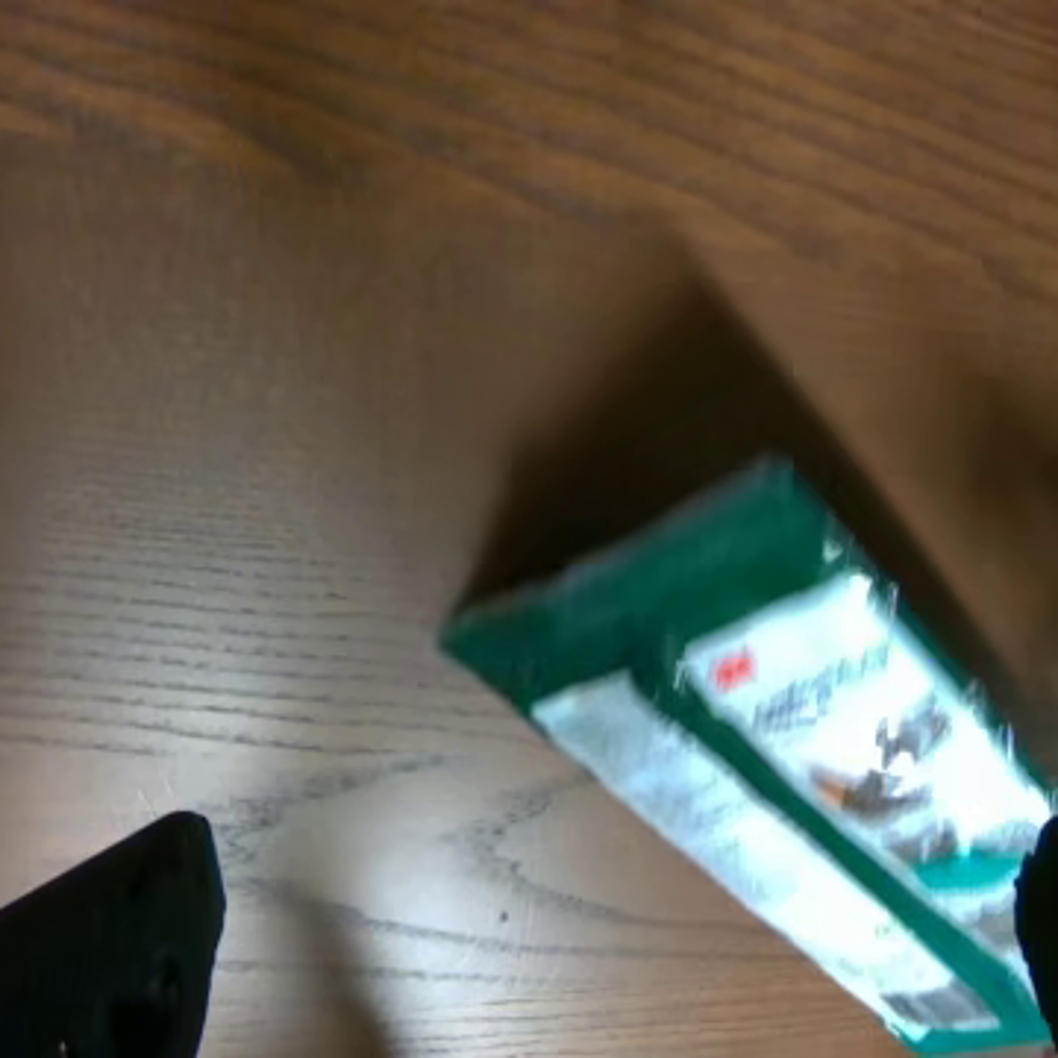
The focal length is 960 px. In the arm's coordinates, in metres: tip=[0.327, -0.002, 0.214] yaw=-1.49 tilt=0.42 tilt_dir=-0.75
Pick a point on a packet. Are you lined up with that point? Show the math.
Packet: pixel (718, 659)
Going straight down, the gripper lands at: (388, 515)
Offset right in the picture ≈ 0.091 m
Offset up in the picture ≈ -0.038 m
Picture right, in the arm's axes = (cos(yaw), sin(yaw)) = (cos(-1.49), sin(-1.49)) = (0.081, -0.997)
Picture up, in the arm's axes = (-sin(yaw), cos(yaw)) = (0.997, 0.081)
Move = offset right × picture right + offset up × picture up = 0.091 × (0.081, -0.997) + (-0.038) × (0.997, 0.081) = (-0.031, -0.094) m
New position = tip + move = (0.327, -0.002) + (-0.031, -0.094) = (0.296, -0.096) m
Length of the move = √((-0.031)² + (-0.094)²) = 0.099 m
Lined up (within 0.02 m)? 0.099 ≥ 0.02, so no
